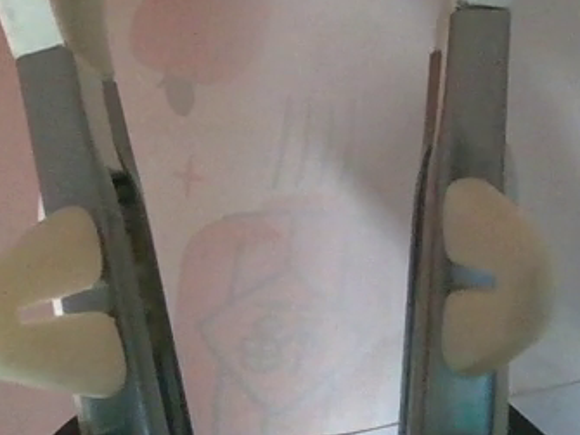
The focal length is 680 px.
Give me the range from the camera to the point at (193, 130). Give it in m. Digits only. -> 0.190
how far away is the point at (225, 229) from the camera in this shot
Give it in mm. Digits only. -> 186
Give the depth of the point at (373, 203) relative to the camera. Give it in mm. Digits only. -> 158
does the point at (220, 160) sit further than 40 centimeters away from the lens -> No.
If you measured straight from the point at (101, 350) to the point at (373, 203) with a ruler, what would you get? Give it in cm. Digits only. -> 9.7
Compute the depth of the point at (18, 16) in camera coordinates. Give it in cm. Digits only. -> 7.6
